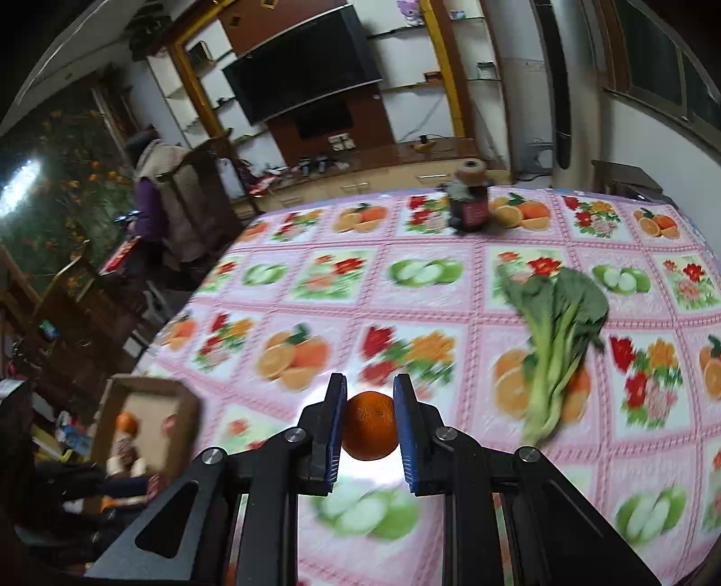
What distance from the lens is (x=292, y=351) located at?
0.956 feet

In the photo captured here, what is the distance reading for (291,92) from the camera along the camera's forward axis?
169.1 centimetres

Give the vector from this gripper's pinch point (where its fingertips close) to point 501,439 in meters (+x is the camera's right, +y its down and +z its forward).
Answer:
(0.098, 0.059, 0.043)

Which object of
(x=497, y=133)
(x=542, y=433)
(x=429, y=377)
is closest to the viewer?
(x=542, y=433)

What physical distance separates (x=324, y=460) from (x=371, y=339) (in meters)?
0.200

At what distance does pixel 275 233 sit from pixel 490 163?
1.971m

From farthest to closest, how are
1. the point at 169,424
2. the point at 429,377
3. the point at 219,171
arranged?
1. the point at 219,171
2. the point at 169,424
3. the point at 429,377

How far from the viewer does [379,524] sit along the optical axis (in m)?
0.157

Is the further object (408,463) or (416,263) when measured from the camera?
(416,263)

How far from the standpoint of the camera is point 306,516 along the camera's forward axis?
0.564 feet

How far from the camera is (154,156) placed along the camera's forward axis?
2.810 ft

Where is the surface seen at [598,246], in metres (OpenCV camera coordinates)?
(0.290, -0.080, 0.252)

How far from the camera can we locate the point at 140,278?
4.008ft

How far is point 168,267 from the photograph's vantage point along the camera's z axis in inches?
52.63

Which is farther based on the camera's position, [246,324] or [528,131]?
[528,131]

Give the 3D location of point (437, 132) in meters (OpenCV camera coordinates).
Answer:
(0.549, -1.396, 1.817)

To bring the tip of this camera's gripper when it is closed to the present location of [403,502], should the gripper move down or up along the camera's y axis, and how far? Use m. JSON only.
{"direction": "down", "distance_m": 0.102}

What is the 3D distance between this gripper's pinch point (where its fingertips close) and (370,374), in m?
0.118

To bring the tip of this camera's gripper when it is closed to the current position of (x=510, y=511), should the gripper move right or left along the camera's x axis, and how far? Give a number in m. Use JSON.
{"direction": "right", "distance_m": 0.039}

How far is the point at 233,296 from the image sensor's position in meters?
0.393

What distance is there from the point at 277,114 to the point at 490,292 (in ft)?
8.160

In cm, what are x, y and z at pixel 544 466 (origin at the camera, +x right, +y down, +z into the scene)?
(5.2, 4.6, 6.0)

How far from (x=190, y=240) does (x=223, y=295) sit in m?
0.983

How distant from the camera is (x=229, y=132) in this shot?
100.0 centimetres

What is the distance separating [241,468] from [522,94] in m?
2.257

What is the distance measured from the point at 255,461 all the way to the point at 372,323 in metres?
0.220
